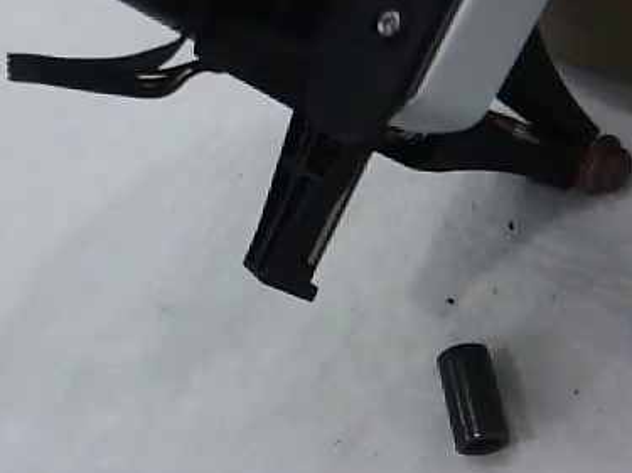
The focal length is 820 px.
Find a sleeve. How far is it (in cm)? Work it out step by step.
Position in the image: (471, 399)
Endpoints: (461, 343), (485, 454)
Span in pixels = sqrt((485 - 461)**2 + (454 - 343)**2) = 114 px
Real span ~ 3.8 cm
Distance from the camera = focal length * real span / span in pixels = 820 * 3.8 / 114 = 27.3 cm
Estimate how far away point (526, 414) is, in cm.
26.7
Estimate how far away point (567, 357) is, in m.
0.267
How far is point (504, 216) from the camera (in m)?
0.297
